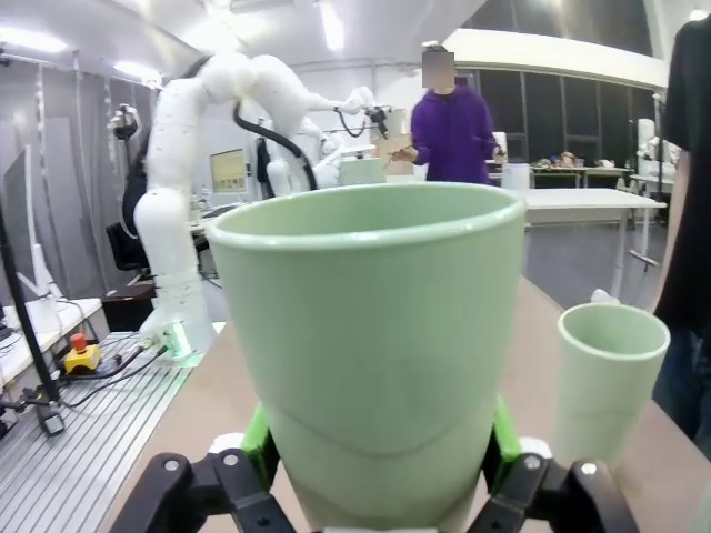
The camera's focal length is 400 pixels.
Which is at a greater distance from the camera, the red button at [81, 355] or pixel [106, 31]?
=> pixel [106, 31]
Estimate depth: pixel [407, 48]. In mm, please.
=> 4865
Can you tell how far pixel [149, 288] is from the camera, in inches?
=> 92.2
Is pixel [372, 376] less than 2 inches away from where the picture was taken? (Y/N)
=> N.
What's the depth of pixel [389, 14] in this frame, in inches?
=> 146.7
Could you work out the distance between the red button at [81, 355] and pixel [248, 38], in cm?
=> 450.5
